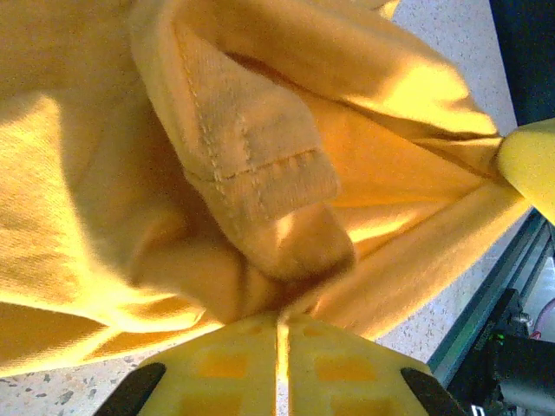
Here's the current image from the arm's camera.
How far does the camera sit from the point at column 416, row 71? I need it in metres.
0.103
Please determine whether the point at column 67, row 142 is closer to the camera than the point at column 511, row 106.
yes
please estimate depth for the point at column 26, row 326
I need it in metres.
0.106
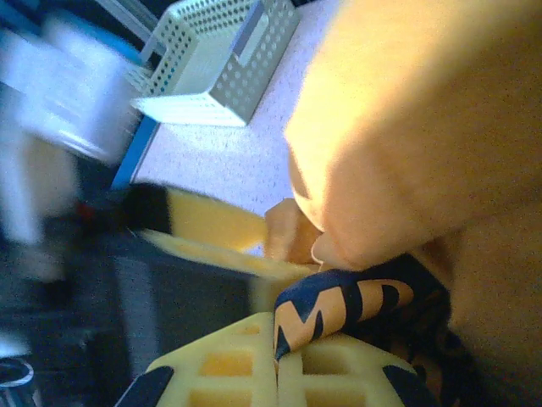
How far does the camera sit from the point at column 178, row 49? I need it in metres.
0.646
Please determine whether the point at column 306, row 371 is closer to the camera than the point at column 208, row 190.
yes
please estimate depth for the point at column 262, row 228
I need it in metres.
0.206
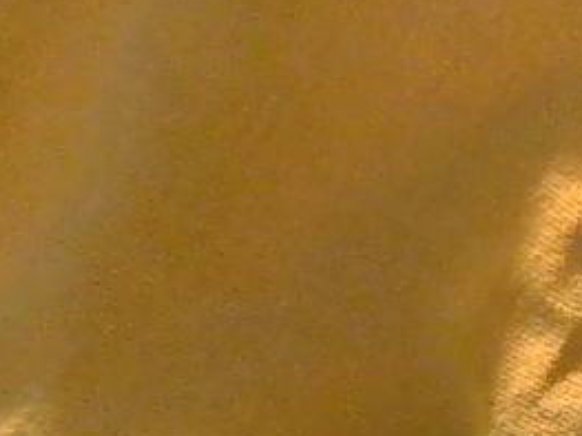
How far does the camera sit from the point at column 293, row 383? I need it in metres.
0.094
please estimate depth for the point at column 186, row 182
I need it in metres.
0.096
